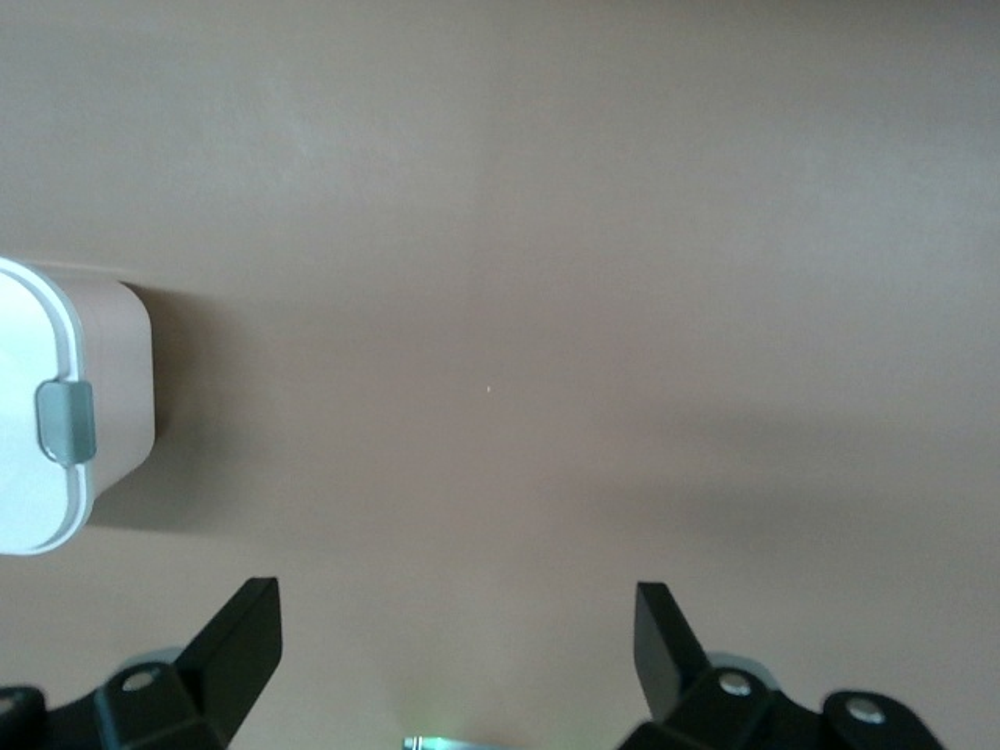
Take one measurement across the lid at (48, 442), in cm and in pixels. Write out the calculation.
Physical span ≈ 21.0 cm
Edges: (48, 278), (48, 549)
Span in pixels = 549 − 278 = 271 px
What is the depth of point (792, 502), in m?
0.61
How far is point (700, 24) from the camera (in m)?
0.52
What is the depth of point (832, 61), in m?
0.52
